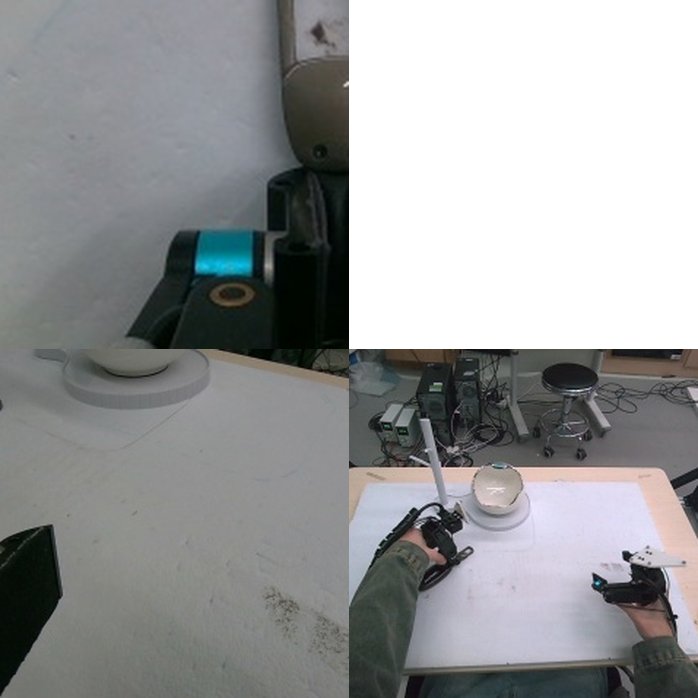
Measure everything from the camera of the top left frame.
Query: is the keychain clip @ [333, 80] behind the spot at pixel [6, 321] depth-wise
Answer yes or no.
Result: No
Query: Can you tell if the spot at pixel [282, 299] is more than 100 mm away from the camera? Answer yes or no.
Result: No
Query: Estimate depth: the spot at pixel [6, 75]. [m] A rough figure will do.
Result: Roughly 0.11 m
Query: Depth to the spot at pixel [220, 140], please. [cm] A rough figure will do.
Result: Roughly 11 cm
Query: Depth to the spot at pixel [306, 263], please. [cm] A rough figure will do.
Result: Roughly 7 cm
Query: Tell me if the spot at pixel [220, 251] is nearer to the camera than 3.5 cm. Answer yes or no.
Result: No
